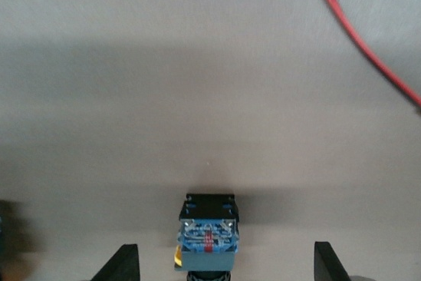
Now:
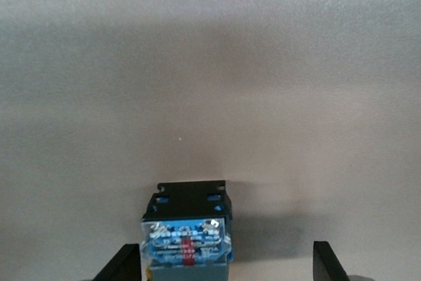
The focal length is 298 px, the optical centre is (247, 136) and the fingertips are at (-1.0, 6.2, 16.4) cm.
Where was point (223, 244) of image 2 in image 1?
[233, 237]
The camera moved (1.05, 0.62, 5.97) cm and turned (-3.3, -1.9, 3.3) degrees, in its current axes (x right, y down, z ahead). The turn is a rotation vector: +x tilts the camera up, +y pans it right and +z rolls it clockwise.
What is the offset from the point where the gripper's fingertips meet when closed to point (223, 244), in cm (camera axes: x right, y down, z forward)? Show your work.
Same point in image 1: (233, 237)
Lens distortion: small
Without the rotation = (233, 237) rotated by (3.3, 1.9, -3.3) degrees = (248, 218)
Disparity in y = 218 - 244 = -26 px
Pixels from centre = 218 - 136 = 82 px
Depth = (focal length * move down - pixels from centre * move ahead) / disparity = (298 * 0.62 - 82 * 5.97) / (-26) = (184.76 - 489.54) / (-26) = -304.78 / (-26) = 11.7 cm
Right of the camera = (x - centre x) * depth / focal length = (223 - 247) * 11.7 / 298 = -0.9 cm
Down from the camera = (y - centre y) * depth / focal length = (244 - 136) * 11.7 / 298 = 4.2 cm
Offset = (right, down, depth) - fingertips = (-0.9, 4.2, 11.7) - (-1.0, 6.2, 16.4) = (0.1, -2.0, -4.7) cm
Would closing now pinch that exact spot? no
